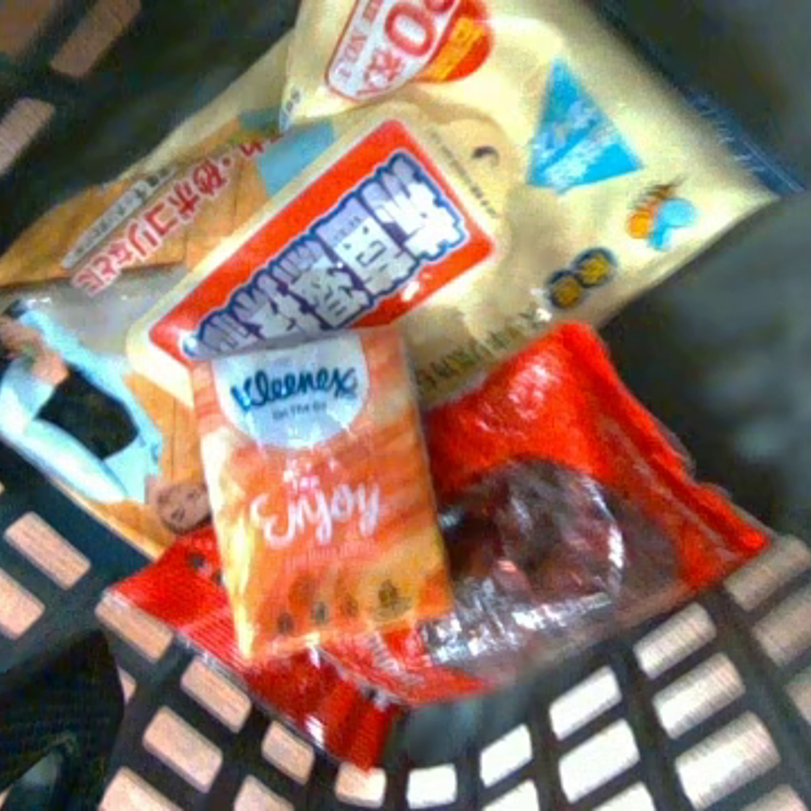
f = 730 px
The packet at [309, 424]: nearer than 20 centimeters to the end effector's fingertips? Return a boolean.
true
